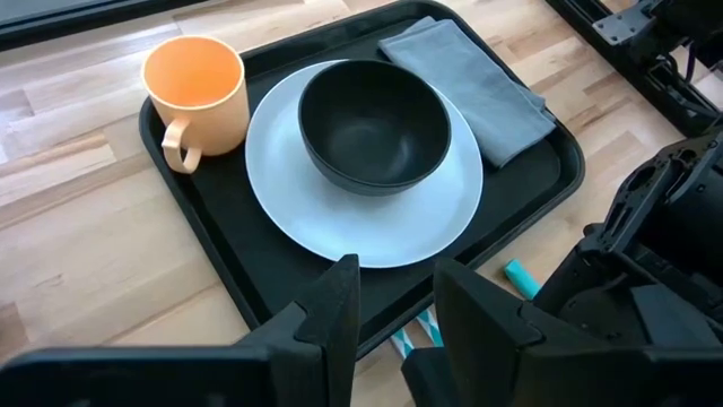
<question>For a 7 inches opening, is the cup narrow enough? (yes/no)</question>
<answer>Yes.</answer>
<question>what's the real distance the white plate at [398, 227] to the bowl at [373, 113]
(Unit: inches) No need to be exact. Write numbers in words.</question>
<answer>Five inches.</answer>
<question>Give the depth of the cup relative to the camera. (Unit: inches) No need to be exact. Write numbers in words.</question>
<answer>Fourteen inches.</answer>
